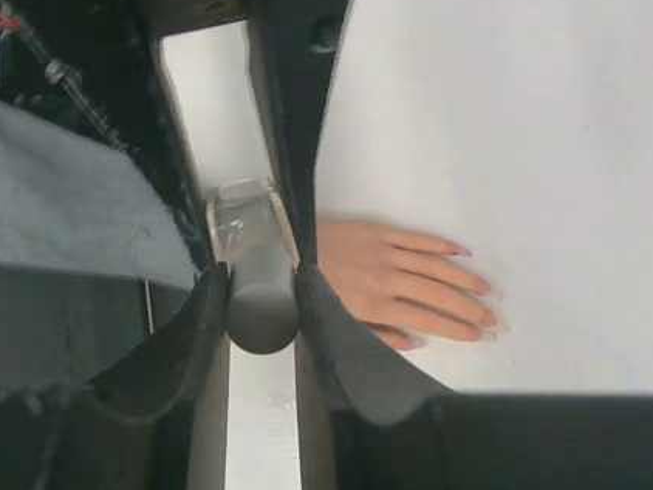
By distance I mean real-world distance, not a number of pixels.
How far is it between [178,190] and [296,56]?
0.045 meters

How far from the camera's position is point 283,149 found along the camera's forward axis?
0.148 meters

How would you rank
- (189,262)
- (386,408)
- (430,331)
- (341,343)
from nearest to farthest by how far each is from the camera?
(386,408) → (341,343) → (189,262) → (430,331)

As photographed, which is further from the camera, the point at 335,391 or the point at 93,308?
the point at 93,308

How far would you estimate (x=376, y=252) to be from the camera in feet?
1.388

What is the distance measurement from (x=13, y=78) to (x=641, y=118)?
0.478 m

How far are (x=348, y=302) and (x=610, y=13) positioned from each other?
0.957 ft

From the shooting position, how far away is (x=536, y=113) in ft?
1.495

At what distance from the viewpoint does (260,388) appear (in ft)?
1.470

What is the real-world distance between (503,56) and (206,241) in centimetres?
36.5

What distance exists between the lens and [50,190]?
1.326 feet

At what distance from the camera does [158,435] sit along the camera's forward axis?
4.3 centimetres

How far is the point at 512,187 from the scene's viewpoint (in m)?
0.454

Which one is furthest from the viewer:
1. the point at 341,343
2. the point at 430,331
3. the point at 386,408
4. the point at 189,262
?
the point at 430,331

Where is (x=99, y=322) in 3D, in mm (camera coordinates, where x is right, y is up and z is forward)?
(-171, -58, 445)

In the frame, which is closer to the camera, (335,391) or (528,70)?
(335,391)

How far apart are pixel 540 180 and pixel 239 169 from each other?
0.730 feet

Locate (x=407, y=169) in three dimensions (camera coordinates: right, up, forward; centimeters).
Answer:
(6.0, 5.7, 45.4)

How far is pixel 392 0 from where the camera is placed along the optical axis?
45.9 centimetres

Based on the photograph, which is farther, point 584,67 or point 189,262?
point 584,67

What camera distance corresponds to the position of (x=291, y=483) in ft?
1.462

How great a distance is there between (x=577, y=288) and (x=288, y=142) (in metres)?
0.362

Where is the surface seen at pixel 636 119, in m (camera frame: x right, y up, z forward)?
(0.225, 0.092, 0.455)
